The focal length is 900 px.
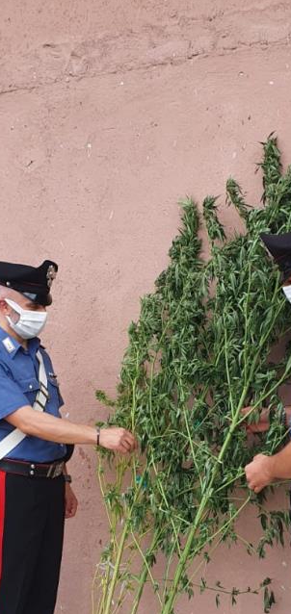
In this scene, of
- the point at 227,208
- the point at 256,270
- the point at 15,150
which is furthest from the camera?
the point at 15,150

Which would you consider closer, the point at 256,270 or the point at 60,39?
the point at 256,270

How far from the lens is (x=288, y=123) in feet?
11.7

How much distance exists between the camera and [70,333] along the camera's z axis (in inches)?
162

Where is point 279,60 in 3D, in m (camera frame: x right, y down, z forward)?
(0.53, -0.96, 3.62)

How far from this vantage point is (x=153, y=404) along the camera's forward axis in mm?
3239

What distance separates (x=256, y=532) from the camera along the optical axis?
137 inches

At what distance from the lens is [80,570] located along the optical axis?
4.00 m

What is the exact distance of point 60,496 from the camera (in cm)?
366

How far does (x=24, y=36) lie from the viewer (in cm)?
444

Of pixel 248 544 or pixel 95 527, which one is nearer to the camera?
pixel 248 544

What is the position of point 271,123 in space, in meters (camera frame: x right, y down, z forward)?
(0.50, -0.71, 3.61)

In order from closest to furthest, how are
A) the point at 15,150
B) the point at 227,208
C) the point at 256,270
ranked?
the point at 256,270
the point at 227,208
the point at 15,150

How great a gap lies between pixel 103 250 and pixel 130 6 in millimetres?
1067

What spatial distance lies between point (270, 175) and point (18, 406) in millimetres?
1284

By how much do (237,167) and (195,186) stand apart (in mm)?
205

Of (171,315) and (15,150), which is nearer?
(171,315)

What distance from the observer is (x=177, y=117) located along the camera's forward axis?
3879mm

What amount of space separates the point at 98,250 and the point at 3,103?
97 cm

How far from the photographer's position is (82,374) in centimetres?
408

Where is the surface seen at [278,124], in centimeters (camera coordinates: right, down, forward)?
(52, -71, 358)

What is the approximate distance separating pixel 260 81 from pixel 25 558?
6.88 ft

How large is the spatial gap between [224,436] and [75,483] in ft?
3.70
